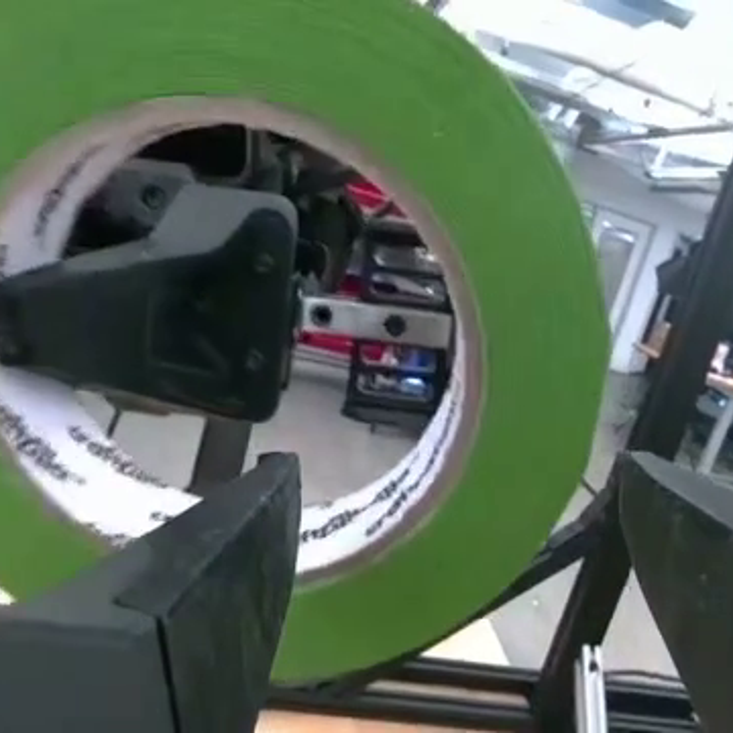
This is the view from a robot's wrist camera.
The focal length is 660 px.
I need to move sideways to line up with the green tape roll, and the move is 6.1 cm left.
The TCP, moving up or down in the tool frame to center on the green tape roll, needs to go 6.1 cm up.
